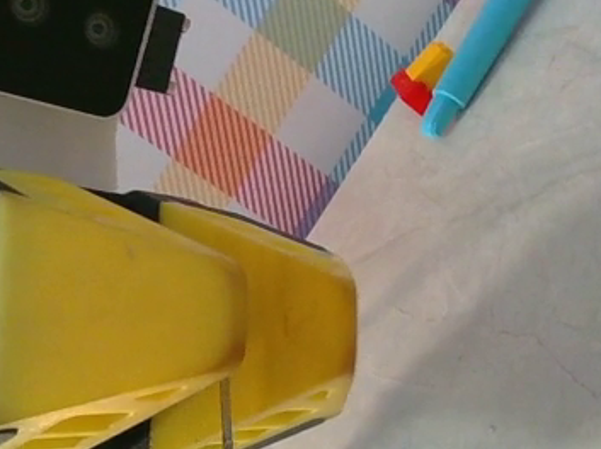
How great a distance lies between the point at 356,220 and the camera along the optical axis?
67.1 cm

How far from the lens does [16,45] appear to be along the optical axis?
148mm

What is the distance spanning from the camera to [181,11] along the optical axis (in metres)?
0.741

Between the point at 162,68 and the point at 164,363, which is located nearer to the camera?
the point at 164,363

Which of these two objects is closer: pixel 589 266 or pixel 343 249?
pixel 589 266

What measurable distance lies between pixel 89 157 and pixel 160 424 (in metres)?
0.070

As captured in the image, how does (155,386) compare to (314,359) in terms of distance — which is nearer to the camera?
(155,386)

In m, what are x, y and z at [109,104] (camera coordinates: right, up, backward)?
(-0.048, 0.030, -0.165)

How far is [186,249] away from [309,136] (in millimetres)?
737

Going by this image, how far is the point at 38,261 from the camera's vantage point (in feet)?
0.276

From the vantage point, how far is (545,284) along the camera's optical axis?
0.423 m

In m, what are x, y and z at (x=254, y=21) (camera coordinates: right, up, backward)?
(-0.054, 0.233, -0.774)

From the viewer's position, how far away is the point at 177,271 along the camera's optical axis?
0.283 ft

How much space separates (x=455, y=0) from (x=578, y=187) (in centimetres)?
48.8

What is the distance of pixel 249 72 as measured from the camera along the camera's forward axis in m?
0.779

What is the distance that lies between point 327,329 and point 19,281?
0.050m

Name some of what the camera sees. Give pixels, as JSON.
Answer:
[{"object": "key", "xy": [225, 432]}]

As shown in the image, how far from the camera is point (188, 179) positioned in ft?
2.514
